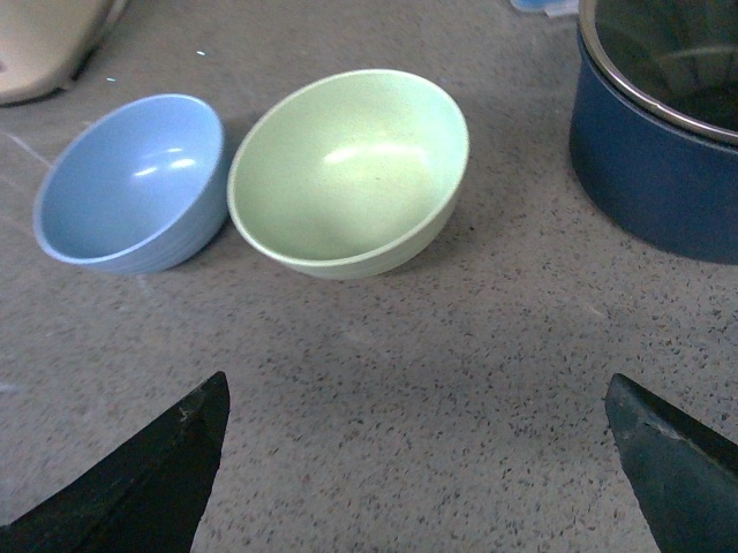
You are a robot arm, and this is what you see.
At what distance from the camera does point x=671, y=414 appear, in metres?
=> 0.084 metres
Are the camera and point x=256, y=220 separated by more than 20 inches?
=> No
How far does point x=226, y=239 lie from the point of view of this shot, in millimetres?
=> 316 millimetres
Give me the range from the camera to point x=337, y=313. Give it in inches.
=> 10.5 inches
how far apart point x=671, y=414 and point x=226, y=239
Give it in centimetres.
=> 28.3 centimetres
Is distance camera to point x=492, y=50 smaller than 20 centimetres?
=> No
